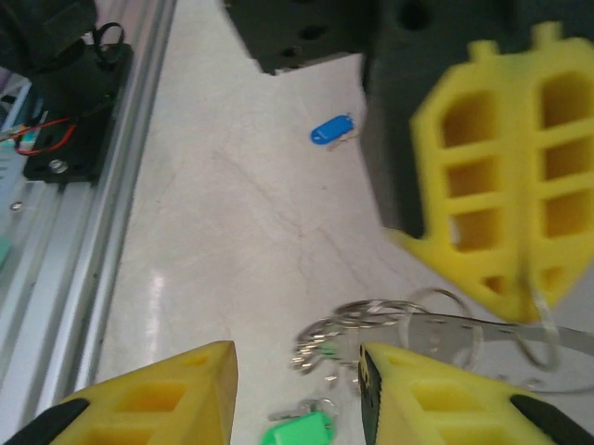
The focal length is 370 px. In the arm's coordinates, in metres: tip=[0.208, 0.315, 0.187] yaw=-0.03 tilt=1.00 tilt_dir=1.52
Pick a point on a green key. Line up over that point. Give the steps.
Green key: at (312, 428)
Spot straight below the gripper: (288, 411)
Offset right in the image ~ 0.016 m
Offset up in the image ~ -0.012 m
Image right, in the arm's axes = (cos(yaw), sin(yaw)) = (cos(-0.03), sin(-0.03)) = (1.000, -0.030)
Image up, in the arm's axes = (-sin(yaw), cos(yaw)) = (0.030, 1.000)
Move = offset right * image right + offset up * image up = 0.016 * (1.000, -0.030) + (-0.012) * (0.030, 1.000) = (0.016, -0.012) m
Target = tip + move = (0.208, 0.315) + (0.016, -0.012) = (0.224, 0.303) m
Length of the move = sqrt(0.016**2 + (-0.012)**2) = 0.02000 m
Lined up before moving (within 0.02 m)? 0.02000 >= 0.02, so no
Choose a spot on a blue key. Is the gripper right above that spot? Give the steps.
Blue key: at (337, 127)
Spot straight below the gripper: (288, 411)
Offset right in the image ~ 0.048 m
Offset up in the image ~ 0.254 m
Image right, in the arm's axes = (cos(yaw), sin(yaw)) = (cos(-0.03), sin(-0.03)) = (1.000, -0.030)
Image up, in the arm's axes = (-sin(yaw), cos(yaw)) = (0.030, 1.000)
Move = offset right * image right + offset up * image up = 0.048 * (1.000, -0.030) + 0.254 * (0.030, 1.000) = (0.056, 0.253) m
Target = tip + move = (0.208, 0.315) + (0.056, 0.253) = (0.264, 0.568) m
Length of the move = sqrt(0.056**2 + 0.253**2) = 0.259 m
Lined up (within 0.02 m)? 0.259 >= 0.02, so no
